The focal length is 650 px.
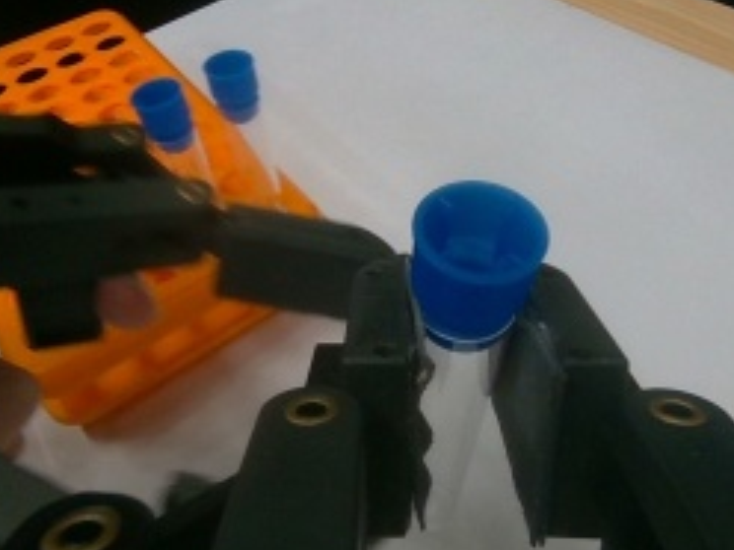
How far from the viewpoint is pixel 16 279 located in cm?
13.3

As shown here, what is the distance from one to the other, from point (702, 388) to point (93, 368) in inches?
8.81

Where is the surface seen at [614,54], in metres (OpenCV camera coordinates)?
(0.149, -0.133, 0.381)

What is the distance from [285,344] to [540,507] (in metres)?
0.207

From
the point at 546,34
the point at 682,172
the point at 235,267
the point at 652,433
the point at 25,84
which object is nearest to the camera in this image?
the point at 652,433

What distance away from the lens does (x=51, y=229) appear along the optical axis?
0.420 feet

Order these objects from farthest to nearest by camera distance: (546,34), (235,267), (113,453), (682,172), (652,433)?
(546,34), (682,172), (113,453), (235,267), (652,433)

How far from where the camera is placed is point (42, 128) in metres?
0.144

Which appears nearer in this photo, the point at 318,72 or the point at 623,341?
the point at 623,341

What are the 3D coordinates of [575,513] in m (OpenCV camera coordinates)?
(0.025, 0.029, 0.076)

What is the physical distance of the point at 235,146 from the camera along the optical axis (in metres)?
0.231

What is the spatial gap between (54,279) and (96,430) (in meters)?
0.146

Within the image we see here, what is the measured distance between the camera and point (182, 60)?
1.437ft

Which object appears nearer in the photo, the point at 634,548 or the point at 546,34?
the point at 634,548

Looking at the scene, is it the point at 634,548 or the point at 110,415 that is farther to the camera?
the point at 110,415

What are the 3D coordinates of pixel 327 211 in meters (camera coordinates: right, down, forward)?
(-0.020, -0.032, 0.326)

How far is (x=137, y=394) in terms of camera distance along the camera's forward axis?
0.270 m

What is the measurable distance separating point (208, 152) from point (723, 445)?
26.2 cm

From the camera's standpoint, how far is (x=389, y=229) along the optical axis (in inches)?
12.29

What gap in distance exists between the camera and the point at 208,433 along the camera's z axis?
0.832ft

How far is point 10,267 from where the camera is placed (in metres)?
0.130

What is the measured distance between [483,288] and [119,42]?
14.51 inches

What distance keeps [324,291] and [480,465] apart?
0.379 ft
